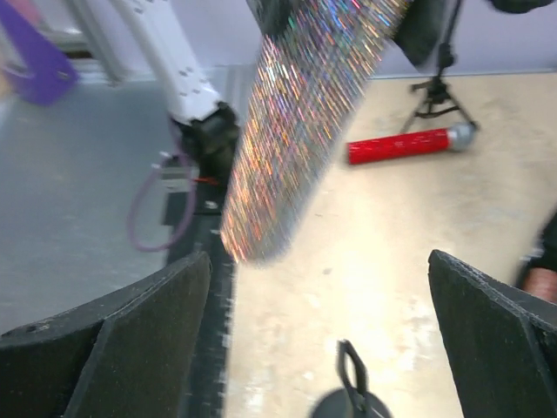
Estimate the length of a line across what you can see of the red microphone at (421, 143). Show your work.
Real span ≈ 22.4 cm
Opposite edges: (348, 156), (473, 134)
Span in the image = √((473 − 348)² + (156 − 134)²) = 127 px
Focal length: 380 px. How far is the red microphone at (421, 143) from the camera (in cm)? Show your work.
Depth = focal length × real span / span in the image = 380 × 22.4 / 127 = 67.0 cm
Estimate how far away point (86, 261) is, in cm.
58.6
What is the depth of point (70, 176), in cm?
68.0
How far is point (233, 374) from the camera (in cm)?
50.0
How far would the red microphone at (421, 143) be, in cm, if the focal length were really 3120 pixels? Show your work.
Depth = focal length × real span / span in the image = 3120 × 22.4 / 127 = 550.3 cm
